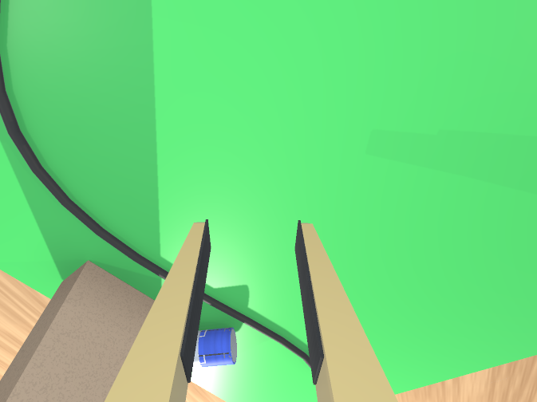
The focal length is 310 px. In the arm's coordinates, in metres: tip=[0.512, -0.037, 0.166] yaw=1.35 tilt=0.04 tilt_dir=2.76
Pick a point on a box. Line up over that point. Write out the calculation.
Box: at (76, 340)
Where the gripper would land: (252, 127)
Gap right in the picture ~ -0.099 m
Gap up in the picture ~ -0.108 m
Picture right, in the arm's axes = (cos(yaw), sin(yaw)) = (cos(1.35), sin(1.35)) = (0.219, 0.976)
Picture up, in the arm's axes = (-sin(yaw), cos(yaw)) = (-0.976, 0.219)
Move = gap right * picture right + gap up * picture up = -0.099 * (0.219, 0.976) + (-0.108) * (-0.976, 0.219) = (0.084, -0.120) m
Target = tip + move = (0.512, -0.037) + (0.084, -0.120) = (0.596, -0.157) m
Length of the move = sqrt(0.084**2 + (-0.120)**2) = 0.146 m
Lined up already (within 0.02 m)? 0.146 >= 0.02, so no
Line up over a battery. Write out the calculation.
Battery: at (215, 348)
Where the gripper would land: (252, 127)
Gap right in the picture ~ -0.026 m
Gap up in the picture ~ -0.168 m
Picture right, in the arm's axes = (cos(yaw), sin(yaw)) = (cos(1.35), sin(1.35)) = (0.219, 0.976)
Picture up, in the arm's axes = (-sin(yaw), cos(yaw)) = (-0.976, 0.219)
Move = gap right * picture right + gap up * picture up = -0.026 * (0.219, 0.976) + (-0.168) * (-0.976, 0.219) = (0.158, -0.062) m
Target = tip + move = (0.512, -0.037) + (0.158, -0.062) = (0.670, -0.099) m
Length of the move = sqrt(0.158**2 + (-0.062)**2) = 0.170 m
Lined up already (within 0.02 m)? 0.170 >= 0.02, so no
